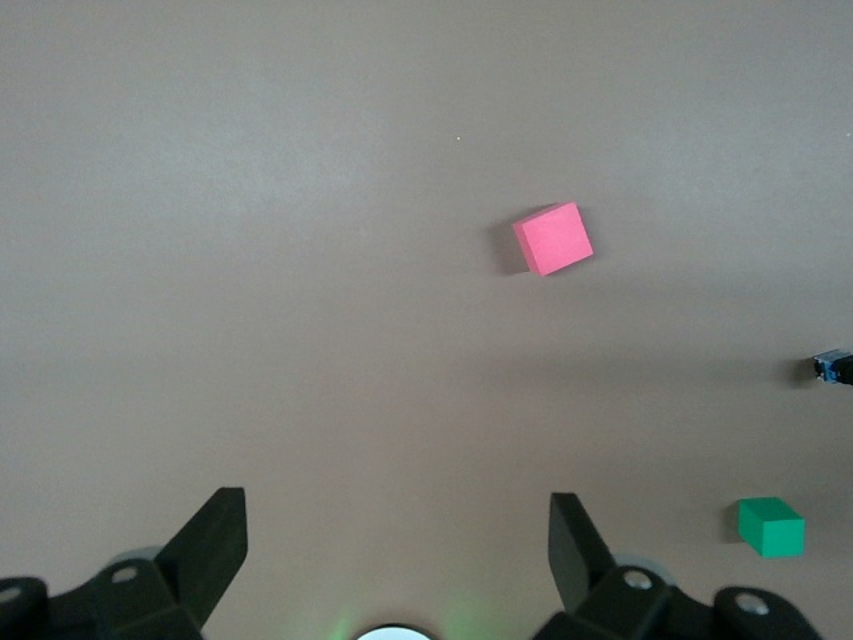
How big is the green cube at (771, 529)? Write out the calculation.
Real size ~ 7.1 cm
Opposite edges: (771, 498), (771, 556)
Size in the image = 556 - 498 = 58 px
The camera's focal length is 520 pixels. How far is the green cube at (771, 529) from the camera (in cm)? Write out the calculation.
Distance from the camera = focal length * real size / size in the image = 520 * 7.1 / 58 = 63.7 cm
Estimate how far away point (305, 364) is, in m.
0.627
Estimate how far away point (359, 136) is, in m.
0.574
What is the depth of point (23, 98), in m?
0.566
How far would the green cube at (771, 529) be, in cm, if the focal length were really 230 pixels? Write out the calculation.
Distance from the camera = focal length * real size / size in the image = 230 * 7.1 / 58 = 28.2 cm
